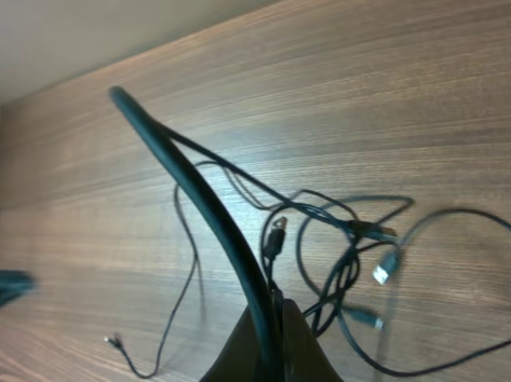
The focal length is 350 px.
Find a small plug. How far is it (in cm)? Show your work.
Position in the image: (389, 263)
Edge pixels: (376, 278), (398, 254)
Span in the image = √((398 − 376)² + (278 − 254)²) = 33 px
Physical span ≈ 3.4 cm
Distance from the camera = focal length × physical span / span in the image = 350 × 3.4 / 33 = 36.1 cm
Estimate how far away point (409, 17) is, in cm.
38.6
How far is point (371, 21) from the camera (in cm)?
41.0
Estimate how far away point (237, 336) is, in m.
0.070
